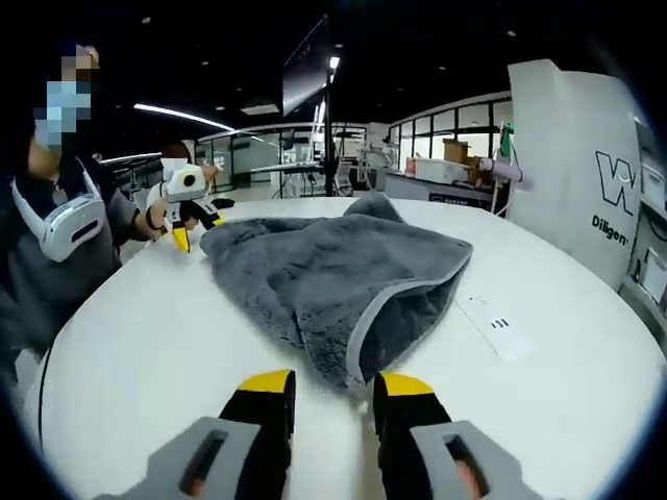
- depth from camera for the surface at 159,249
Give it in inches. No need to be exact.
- 14 in
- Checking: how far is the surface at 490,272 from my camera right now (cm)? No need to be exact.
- 30 cm
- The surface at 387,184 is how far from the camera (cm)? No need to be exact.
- 278 cm
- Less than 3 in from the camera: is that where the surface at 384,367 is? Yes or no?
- no
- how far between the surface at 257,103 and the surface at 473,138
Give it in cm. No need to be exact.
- 481 cm
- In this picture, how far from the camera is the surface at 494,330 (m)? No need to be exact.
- 0.18 m
